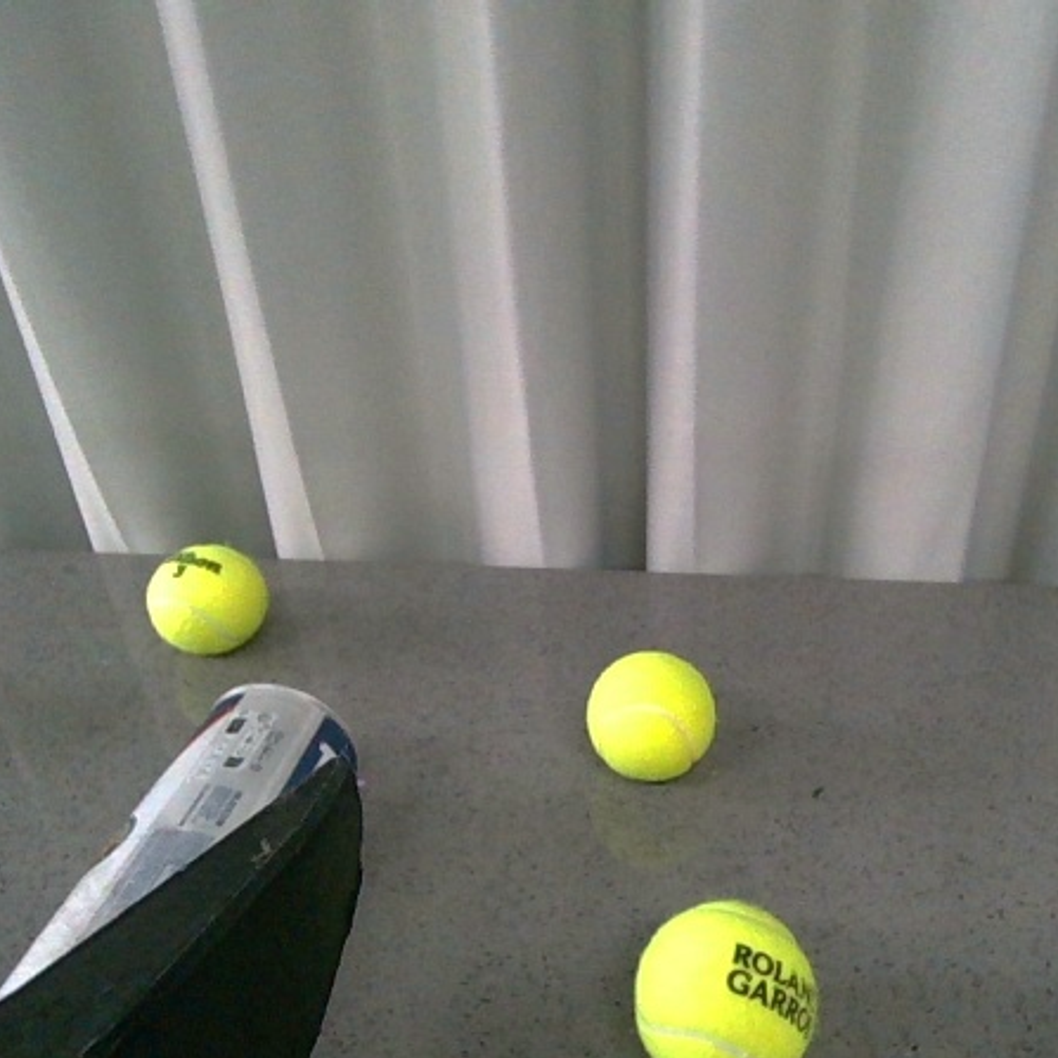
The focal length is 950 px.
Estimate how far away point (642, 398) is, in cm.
67.0
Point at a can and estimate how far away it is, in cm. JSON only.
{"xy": [263, 739], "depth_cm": 39.7}
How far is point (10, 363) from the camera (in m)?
0.658
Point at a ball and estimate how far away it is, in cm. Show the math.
Pixel: (725, 992)
Edge pixels: (644, 1040), (805, 960)
Size in pixels = sqrt((805 - 644)^2 + (1040 - 960)^2) = 180 px
True size ≈ 6.4 cm
Distance = focal length * true size / size in pixels = 950 * 6.4 / 180 = 33.8 cm
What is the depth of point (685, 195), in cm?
55.4
